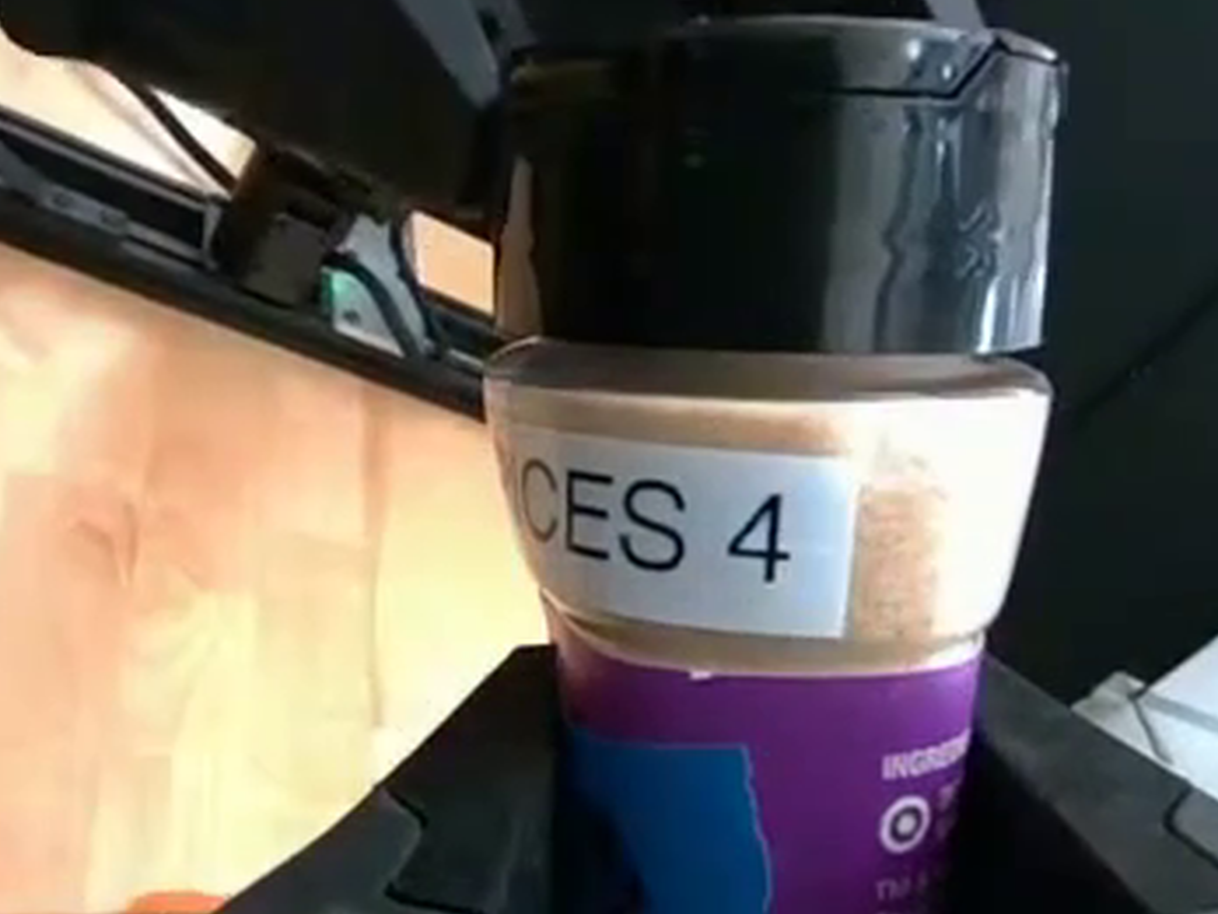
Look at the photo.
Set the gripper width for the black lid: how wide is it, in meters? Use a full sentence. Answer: The real width of the black lid is roughly 0.021 m.
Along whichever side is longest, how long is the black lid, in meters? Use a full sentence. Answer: The longest side of the black lid is approximately 0.039 m.
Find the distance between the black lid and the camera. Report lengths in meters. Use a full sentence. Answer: The black lid is at a depth of 0.074 m.
